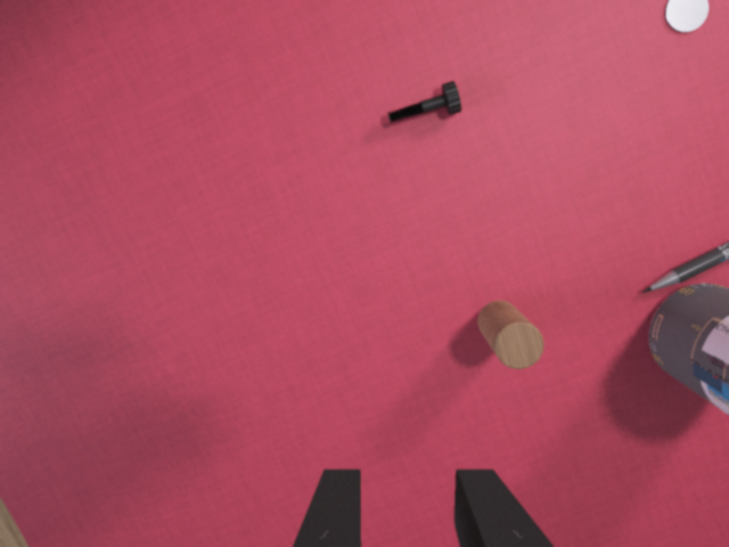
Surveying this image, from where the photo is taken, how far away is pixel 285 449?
39.0cm

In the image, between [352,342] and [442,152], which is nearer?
[442,152]

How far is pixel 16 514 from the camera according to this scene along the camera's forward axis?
405 mm

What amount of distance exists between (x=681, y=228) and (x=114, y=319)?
1.235 feet

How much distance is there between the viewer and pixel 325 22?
0.342 meters

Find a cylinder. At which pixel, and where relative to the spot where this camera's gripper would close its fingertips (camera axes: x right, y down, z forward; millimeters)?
[510,335], offset (75, 1, 228)

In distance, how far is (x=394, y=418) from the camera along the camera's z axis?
1.260ft

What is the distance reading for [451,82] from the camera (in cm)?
33.2

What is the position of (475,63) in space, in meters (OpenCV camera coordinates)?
(0.068, -0.129, 0.343)

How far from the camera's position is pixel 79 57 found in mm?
350

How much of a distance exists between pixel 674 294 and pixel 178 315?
0.324 meters

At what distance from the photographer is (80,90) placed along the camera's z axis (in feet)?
1.158

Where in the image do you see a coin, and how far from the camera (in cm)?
(686, 14), 33.3 cm

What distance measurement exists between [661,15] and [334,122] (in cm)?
20.6

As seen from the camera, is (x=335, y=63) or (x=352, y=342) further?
(x=352, y=342)

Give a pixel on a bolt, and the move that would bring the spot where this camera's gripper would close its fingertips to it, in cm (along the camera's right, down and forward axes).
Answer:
[432, 104], offset (3.4, -13.4, 25.1)

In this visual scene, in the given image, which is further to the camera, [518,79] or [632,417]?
[632,417]

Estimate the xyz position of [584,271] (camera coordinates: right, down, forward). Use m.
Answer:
(0.143, -0.001, 0.363)

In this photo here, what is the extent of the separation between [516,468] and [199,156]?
299 mm

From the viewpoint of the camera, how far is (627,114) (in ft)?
1.134
